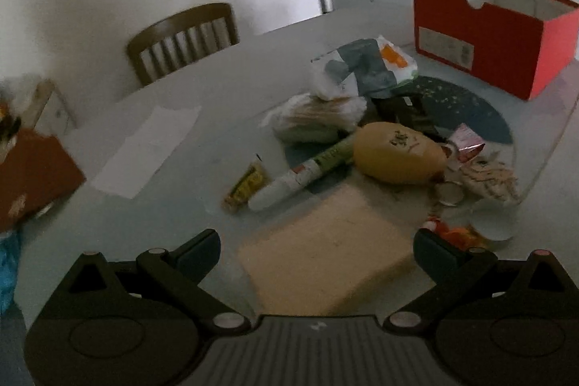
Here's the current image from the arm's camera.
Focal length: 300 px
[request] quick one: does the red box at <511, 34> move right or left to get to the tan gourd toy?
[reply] Left.
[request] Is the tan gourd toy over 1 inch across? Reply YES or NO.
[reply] YES.
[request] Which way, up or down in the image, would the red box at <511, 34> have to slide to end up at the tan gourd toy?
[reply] Down.
